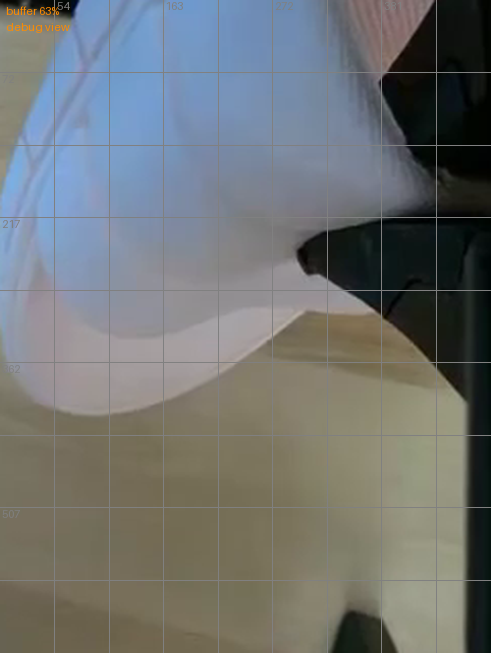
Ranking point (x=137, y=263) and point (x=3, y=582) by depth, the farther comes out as point (x=3, y=582).
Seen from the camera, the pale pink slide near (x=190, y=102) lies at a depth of 10cm.
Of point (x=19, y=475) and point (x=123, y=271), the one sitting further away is point (x=19, y=475).
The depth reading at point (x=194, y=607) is 22cm.
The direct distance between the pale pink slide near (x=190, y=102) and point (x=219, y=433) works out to 14cm.
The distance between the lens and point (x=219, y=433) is 22cm.
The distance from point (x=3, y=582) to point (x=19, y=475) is 4cm.
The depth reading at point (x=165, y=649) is 22cm.
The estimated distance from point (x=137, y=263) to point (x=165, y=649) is 15cm.
